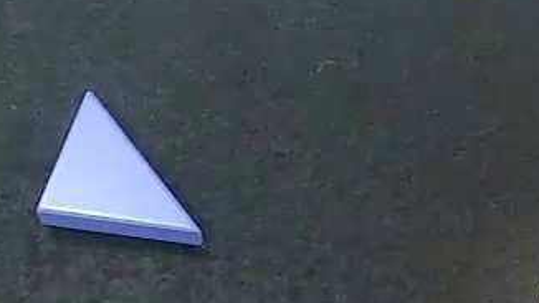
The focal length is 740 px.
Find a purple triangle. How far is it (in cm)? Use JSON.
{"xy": [111, 182], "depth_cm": 20.9}
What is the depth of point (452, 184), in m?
0.213
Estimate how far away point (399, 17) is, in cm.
25.1
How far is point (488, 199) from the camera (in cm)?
21.0
